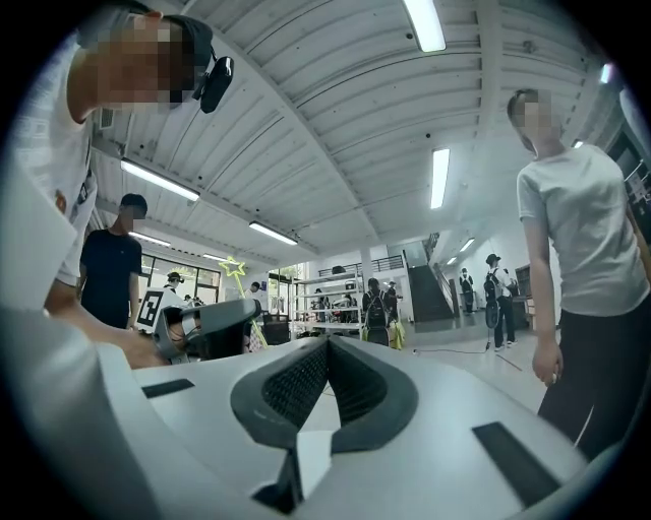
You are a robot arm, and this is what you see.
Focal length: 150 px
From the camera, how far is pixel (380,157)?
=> 188.8 centimeters
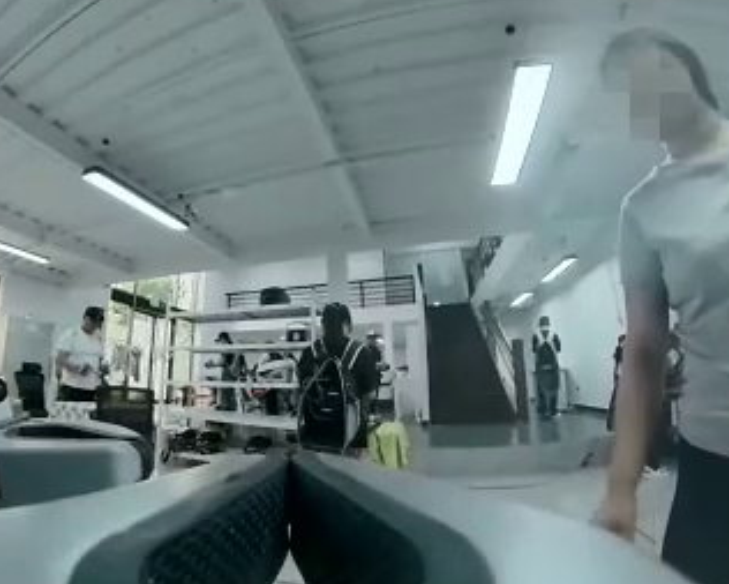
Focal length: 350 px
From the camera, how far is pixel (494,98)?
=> 240.1 centimeters
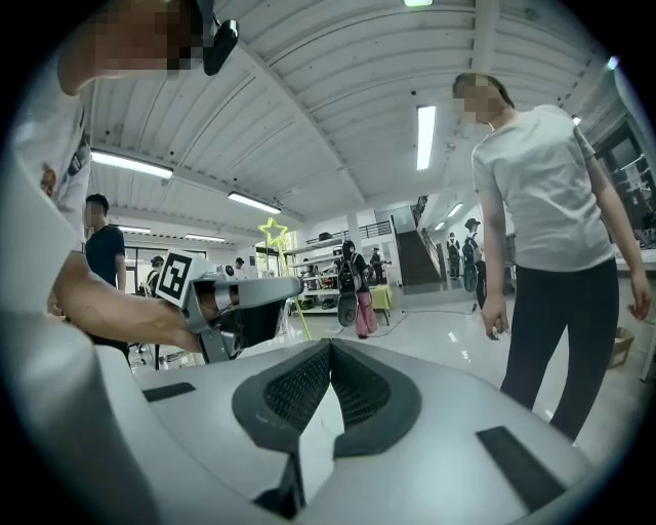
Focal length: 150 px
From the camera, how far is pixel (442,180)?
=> 308.8 centimeters
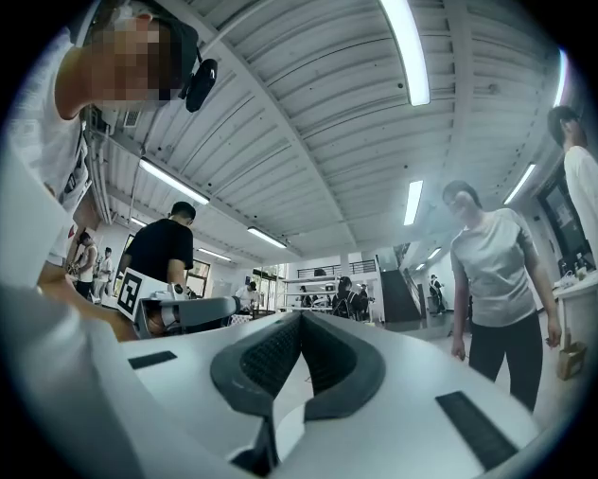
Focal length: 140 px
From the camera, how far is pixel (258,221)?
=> 334.6 centimeters
